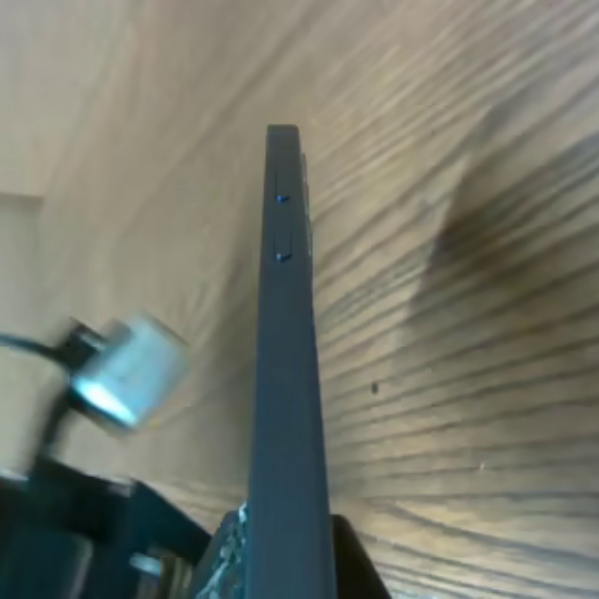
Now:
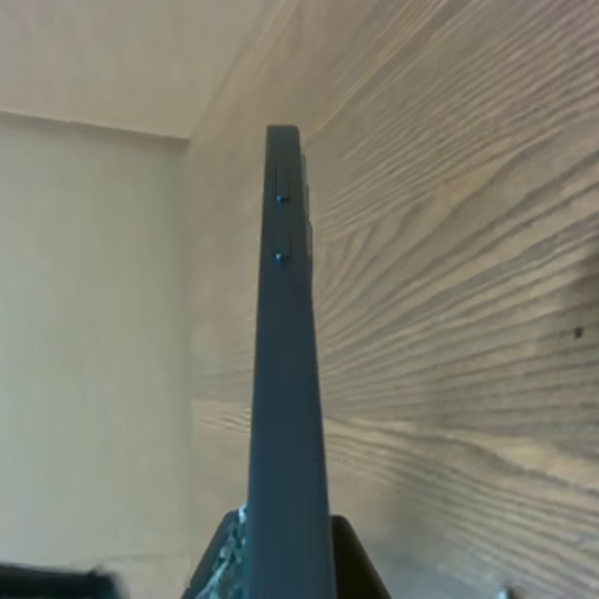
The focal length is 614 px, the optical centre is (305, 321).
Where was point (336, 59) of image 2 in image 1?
[167, 121]
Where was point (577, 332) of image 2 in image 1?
[373, 388]
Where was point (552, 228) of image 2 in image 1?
[349, 287]
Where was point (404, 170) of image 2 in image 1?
[227, 230]
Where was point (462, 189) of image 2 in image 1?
hidden
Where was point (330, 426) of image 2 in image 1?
[175, 493]
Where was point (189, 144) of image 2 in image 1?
[43, 202]
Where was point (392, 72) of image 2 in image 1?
[214, 135]
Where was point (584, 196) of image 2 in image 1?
[372, 256]
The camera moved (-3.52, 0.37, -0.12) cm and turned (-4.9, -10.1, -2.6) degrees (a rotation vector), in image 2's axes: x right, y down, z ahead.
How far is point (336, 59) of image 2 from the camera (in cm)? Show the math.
Match in image 1: (167, 121)
Lens distortion: small
Corrected for the turn = (167, 121) rotated by (4.9, 10.1, 2.6) degrees = (285, 63)
Parallax in x = 285 - 336 = -51 px
Pixels from centre = 285 - 305 = -20 px
Depth = (focal length * move right - pixels from centre * move ahead) / parallax = (614 * (-3.52) - (-20) * (-0.12)) / (-51) = (-2161.28 - 2.4) / (-51) = -2163.68 / (-51) = 42.4 cm
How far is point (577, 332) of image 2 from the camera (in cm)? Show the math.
Match in image 1: (373, 388)
Lens distortion: small
Corrected for the turn = (373, 388) rotated by (4.9, 10.1, 2.6) degrees = (483, 342)
Parallax in x = 483 - 577 = -94 px
Pixels from centre = 483 - 305 = 178 px
Depth = (focal length * move right - pixels from centre * move ahead) / parallax = (614 * (-3.52) - 178 * (-0.12)) / (-94) = (-2161.28 - (-21.36)) / (-94) = -2139.92 / (-94) = 22.8 cm
